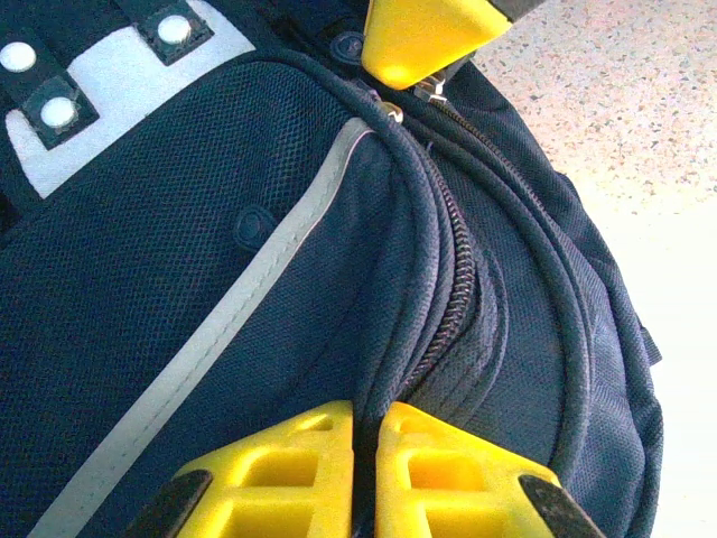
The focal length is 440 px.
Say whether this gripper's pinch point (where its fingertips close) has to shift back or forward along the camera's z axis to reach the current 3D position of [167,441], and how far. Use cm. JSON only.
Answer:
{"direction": "forward", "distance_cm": 2.0}

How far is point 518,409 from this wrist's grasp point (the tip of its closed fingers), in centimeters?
4.1

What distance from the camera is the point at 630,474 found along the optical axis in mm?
127

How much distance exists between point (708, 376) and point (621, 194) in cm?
9.8

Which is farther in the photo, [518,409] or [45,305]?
[45,305]

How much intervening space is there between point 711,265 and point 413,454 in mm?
228

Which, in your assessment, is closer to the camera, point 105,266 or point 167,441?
point 167,441

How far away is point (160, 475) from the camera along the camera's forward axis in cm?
11.2

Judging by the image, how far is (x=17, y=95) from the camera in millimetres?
178

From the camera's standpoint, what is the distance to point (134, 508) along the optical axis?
0.110 meters

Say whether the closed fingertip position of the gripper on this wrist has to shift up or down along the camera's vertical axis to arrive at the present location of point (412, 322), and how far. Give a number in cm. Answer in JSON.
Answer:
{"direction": "up", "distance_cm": 2.3}

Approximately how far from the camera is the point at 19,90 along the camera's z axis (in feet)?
0.585

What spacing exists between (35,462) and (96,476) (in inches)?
0.96

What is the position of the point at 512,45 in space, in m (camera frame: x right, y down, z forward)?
(0.090, -0.131, 0.254)

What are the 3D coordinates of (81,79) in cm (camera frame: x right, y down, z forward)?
(-11.7, -8.0, 18.2)

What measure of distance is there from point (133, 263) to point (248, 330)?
1.85 inches

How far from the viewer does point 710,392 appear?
0.672ft

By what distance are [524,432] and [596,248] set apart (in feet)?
0.291

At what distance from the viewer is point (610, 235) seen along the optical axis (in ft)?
0.738

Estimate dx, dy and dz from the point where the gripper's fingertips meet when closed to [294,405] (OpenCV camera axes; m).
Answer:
(-0.017, -0.001, 0.012)

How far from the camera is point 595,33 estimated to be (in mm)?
252

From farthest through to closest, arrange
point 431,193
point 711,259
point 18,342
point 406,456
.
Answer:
point 711,259
point 18,342
point 431,193
point 406,456

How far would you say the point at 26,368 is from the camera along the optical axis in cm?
13.3

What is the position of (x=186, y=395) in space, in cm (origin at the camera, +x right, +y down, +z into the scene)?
(-4.6, 3.4, 11.6)

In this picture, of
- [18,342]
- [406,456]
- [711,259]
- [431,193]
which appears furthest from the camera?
[711,259]

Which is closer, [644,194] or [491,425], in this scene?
[491,425]

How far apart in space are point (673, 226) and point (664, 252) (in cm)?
1.5
